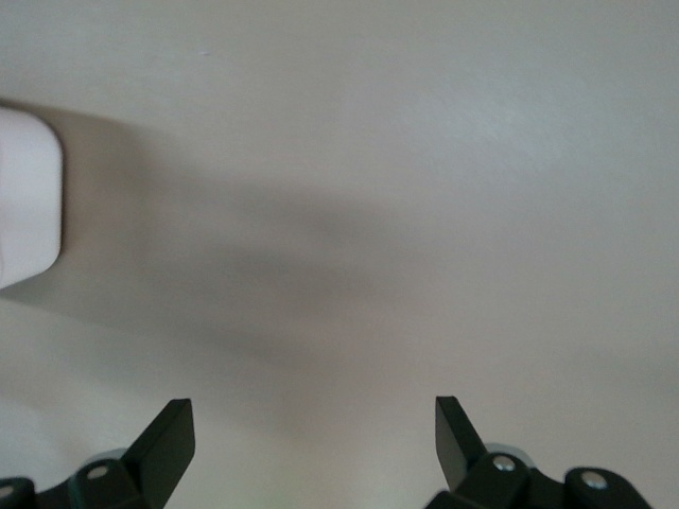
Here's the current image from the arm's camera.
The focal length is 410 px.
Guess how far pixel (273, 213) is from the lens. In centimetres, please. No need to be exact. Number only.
47
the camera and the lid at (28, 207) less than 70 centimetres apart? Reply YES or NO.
YES.
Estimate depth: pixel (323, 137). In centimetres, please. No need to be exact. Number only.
44
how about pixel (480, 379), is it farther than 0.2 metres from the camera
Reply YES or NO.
YES.
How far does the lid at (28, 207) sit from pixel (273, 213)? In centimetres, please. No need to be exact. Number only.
26
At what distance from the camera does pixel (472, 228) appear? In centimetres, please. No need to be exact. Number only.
43
